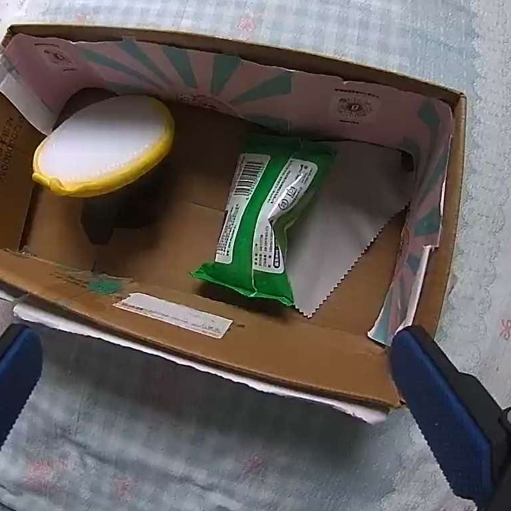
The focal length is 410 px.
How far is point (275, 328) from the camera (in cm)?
24.5
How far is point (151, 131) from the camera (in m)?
0.275
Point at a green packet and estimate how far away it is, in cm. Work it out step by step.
Position in the image: (281, 174)
Edge pixels: (241, 293), (284, 137)
Size in pixels = √((284 - 241)² + (293 - 137)²) = 162 px
Physical size ≈ 10.8 cm
Depth = focal length × physical size / size in pixels = 410 × 10.8 / 162 = 27.3 cm
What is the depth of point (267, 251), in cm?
24.8
